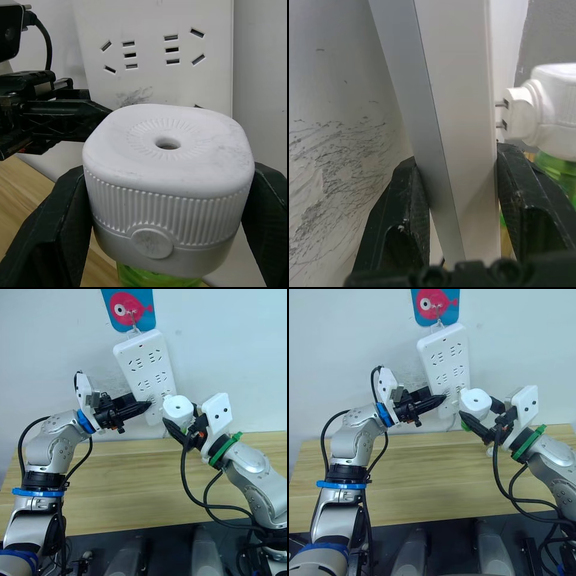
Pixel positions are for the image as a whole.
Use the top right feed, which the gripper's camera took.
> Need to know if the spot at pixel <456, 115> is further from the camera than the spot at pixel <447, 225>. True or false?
false
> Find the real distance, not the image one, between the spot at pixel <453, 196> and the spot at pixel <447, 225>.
0.018 m
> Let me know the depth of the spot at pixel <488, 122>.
0.073 m
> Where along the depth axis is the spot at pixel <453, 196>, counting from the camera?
0.083 m
